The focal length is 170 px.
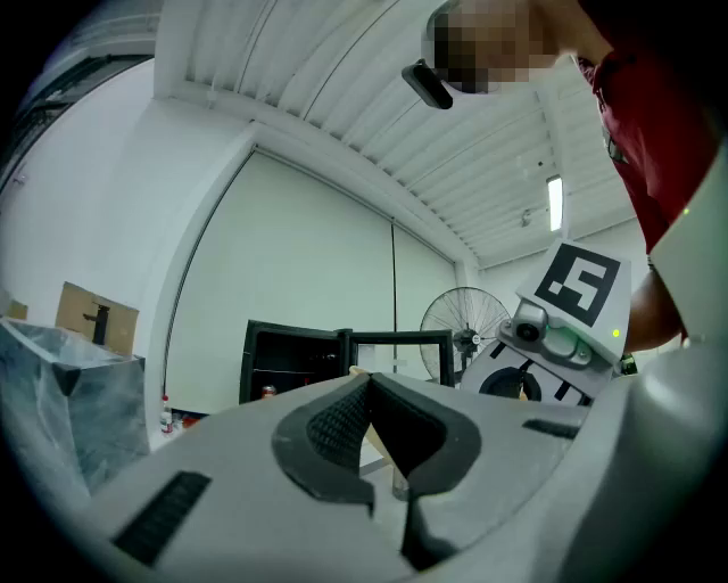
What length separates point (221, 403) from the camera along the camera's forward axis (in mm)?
716

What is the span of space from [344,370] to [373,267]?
1.24 metres

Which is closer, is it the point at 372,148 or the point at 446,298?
the point at 446,298

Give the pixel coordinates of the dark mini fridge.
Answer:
[297,359]

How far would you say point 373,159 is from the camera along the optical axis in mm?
1678

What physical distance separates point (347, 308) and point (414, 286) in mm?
1020

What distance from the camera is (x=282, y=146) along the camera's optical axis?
48.31 inches

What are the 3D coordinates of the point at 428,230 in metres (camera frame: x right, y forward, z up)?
(0.891, 2.289, 0.858)

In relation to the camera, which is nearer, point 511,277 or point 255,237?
point 255,237

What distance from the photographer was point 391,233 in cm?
205.4

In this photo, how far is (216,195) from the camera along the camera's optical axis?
0.90 meters

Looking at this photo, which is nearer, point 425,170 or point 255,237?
point 255,237

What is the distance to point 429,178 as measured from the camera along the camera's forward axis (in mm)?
1803

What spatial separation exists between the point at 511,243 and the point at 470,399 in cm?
378.6

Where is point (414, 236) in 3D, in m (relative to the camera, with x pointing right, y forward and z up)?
(0.702, 2.350, 0.783)

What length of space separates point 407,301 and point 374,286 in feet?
1.64

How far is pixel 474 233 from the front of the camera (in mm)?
2595

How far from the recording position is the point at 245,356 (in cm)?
47.4
